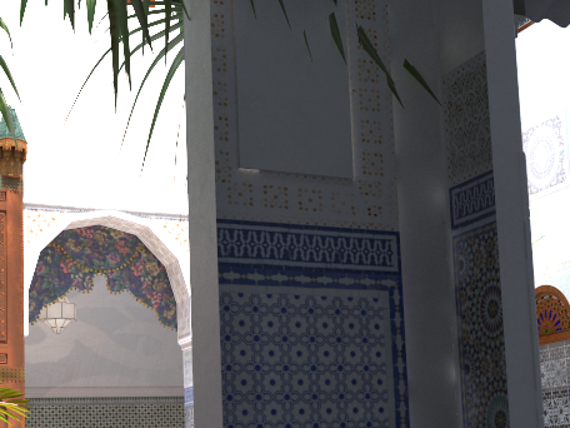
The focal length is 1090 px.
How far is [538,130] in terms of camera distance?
764cm

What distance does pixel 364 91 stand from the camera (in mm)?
2386

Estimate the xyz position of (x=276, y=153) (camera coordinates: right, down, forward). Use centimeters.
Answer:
(-1, -12, 226)

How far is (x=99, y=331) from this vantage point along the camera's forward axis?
9135 millimetres

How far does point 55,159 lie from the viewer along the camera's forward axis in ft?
22.7

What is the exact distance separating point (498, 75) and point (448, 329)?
55 centimetres

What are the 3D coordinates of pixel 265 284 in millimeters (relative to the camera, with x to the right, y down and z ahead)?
(-38, 141, 2184)

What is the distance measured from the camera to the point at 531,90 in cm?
775

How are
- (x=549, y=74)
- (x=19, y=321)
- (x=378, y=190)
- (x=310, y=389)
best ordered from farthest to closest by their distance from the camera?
(x=549, y=74) → (x=19, y=321) → (x=378, y=190) → (x=310, y=389)

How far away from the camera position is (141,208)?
23.1 feet

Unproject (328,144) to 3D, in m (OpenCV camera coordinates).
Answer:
(0.09, -0.14, 2.31)

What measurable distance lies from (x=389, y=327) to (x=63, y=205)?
4847mm

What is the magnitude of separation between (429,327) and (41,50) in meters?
5.19

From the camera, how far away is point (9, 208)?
21.8 feet

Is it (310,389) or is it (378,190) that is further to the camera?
(378,190)

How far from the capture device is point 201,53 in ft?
6.99

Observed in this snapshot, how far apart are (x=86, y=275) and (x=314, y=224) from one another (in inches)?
198

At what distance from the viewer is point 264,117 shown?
2.26 metres

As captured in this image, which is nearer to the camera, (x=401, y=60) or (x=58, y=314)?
(x=401, y=60)

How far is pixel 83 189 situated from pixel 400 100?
15.6 ft

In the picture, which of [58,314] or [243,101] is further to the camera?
[58,314]

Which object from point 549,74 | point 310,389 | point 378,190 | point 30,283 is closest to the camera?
point 310,389

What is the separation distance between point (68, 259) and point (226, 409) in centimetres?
516
